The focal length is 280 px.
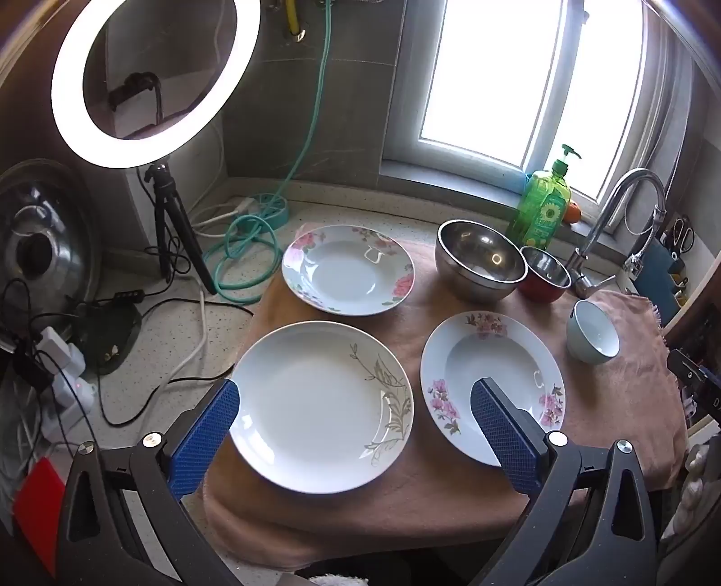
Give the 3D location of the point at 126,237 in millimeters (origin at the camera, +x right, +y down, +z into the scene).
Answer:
(-408, -110, 360)

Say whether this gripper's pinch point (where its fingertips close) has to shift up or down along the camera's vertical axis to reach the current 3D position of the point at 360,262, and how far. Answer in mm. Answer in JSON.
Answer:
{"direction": "up", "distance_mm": 92}

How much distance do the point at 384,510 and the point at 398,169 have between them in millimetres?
624

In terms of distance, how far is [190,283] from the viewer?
400mm

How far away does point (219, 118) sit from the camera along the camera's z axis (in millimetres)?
456

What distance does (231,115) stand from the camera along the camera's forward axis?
0.461 m

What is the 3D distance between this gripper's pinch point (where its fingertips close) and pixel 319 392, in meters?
0.166

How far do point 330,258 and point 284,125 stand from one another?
0.324m

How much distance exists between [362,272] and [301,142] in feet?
1.084

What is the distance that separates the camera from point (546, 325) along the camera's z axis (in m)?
0.373

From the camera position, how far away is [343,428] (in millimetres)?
255

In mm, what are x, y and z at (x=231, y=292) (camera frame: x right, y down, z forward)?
(-192, -11, 400)

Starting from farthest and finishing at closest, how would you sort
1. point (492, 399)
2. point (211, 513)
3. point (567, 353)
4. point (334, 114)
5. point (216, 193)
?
1. point (216, 193)
2. point (334, 114)
3. point (567, 353)
4. point (211, 513)
5. point (492, 399)

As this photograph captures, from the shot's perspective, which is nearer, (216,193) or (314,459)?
(314,459)

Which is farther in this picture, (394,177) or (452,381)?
(394,177)

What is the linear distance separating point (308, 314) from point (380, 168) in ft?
1.219

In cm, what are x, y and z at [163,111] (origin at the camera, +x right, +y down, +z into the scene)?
(-22.2, -21.8, 20.6)

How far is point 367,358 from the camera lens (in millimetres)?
300

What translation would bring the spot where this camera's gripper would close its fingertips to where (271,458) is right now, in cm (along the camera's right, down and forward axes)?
(-7.9, 11.3, 8.9)

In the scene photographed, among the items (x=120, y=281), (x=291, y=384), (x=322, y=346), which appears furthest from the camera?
(x=120, y=281)

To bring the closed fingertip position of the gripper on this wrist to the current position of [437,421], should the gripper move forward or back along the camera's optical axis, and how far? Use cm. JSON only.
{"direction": "forward", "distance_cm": 11.4}

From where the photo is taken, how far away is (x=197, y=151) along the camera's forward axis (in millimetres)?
427

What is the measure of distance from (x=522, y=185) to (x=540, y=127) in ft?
0.577

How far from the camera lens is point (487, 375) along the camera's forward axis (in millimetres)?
304

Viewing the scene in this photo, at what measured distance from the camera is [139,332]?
325 millimetres

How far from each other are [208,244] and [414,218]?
0.440m
